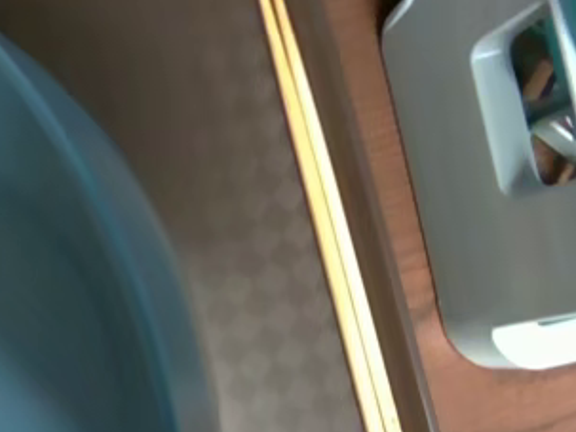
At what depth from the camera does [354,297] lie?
0.289m

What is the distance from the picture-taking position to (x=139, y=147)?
271mm

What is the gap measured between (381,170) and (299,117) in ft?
0.160

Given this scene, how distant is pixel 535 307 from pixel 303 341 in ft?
0.309

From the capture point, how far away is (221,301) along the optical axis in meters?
0.271

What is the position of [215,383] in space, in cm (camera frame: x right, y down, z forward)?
(-3.2, 7.3, 26.4)

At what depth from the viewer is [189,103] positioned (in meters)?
0.281

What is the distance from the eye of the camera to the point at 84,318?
0.119 metres

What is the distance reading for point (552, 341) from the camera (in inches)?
11.31

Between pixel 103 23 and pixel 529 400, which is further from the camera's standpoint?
pixel 529 400

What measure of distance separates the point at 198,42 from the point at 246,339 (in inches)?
5.40

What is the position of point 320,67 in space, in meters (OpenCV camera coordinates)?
(0.014, -0.070, 0.302)

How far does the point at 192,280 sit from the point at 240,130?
0.073 metres

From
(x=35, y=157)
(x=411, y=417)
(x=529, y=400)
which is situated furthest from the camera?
(x=529, y=400)

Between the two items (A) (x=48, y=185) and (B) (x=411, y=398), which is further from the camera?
(B) (x=411, y=398)

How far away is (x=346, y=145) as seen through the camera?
30.0cm

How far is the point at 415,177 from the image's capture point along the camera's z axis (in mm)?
310

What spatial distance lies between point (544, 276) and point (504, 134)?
57 millimetres

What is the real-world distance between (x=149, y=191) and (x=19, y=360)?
0.496 feet

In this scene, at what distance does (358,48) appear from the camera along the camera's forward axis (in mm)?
317

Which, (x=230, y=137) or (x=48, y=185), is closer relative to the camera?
(x=48, y=185)

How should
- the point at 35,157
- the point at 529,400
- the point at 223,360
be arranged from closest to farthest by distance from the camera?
the point at 35,157, the point at 223,360, the point at 529,400

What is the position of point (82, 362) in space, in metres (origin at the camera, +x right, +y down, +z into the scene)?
(-0.042, 0.030, 0.121)
